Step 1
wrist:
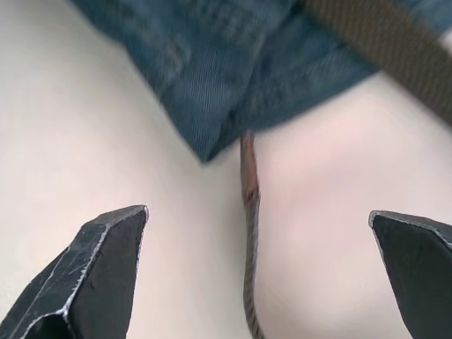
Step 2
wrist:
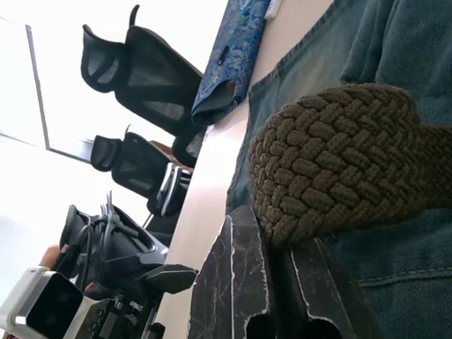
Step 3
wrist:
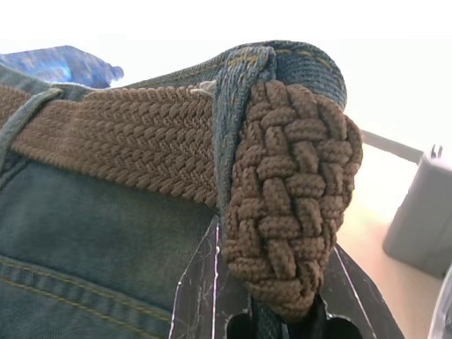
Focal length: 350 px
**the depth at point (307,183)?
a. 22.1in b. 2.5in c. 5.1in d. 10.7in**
b

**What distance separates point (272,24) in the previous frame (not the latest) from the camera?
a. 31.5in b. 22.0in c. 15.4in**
b

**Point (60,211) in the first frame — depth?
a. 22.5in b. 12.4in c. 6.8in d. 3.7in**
c

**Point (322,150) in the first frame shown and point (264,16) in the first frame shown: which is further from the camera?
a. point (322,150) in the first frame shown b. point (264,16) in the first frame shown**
a

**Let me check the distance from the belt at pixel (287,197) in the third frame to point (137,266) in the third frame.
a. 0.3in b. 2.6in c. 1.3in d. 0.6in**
b

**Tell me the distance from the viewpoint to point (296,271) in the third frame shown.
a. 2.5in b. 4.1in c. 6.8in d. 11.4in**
a

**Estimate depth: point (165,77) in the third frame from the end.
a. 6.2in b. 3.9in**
a

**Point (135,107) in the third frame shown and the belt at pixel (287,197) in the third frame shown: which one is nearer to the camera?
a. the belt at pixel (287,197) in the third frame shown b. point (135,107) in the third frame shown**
a

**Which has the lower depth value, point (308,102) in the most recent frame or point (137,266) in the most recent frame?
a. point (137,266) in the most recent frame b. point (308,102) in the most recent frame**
b

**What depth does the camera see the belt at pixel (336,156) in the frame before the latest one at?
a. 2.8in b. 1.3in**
a

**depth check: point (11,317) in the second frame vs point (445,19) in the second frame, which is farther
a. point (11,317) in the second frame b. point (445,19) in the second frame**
a

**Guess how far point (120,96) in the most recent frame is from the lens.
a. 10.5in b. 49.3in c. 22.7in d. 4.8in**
d

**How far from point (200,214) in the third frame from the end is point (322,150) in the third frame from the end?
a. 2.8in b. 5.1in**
a

